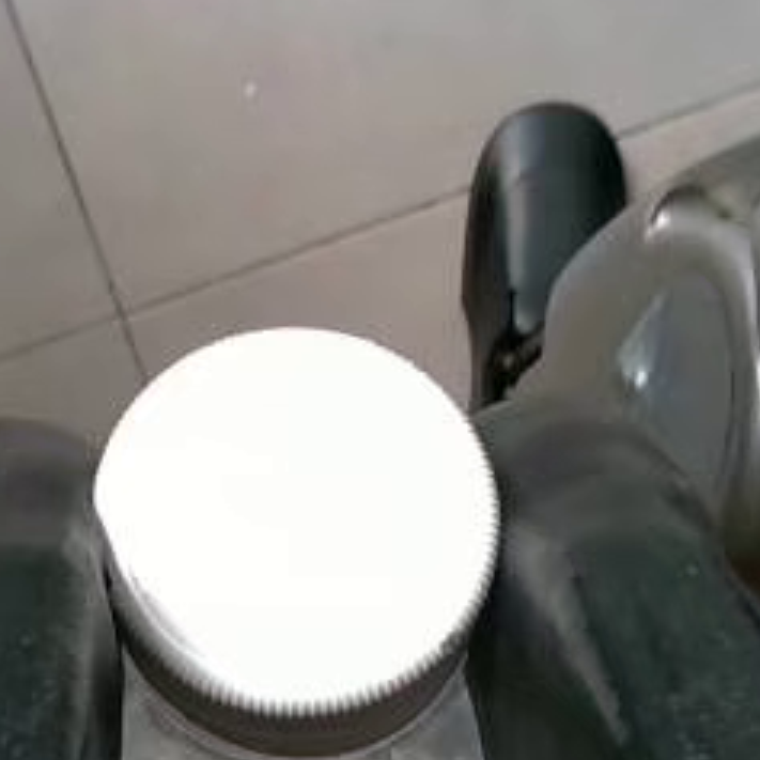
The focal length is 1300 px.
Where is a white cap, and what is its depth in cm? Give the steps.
Pixel: (296, 501)
Opposite edges: (296, 331), (296, 751)
Size in pixels = 751 - 331 = 420 px
Real size ~ 2.9 cm
Distance = focal length * real size / size in pixels = 1300 * 2.9 / 420 = 9.0 cm
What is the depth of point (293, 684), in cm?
8.1
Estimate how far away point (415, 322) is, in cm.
62.9
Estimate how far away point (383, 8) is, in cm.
60.6
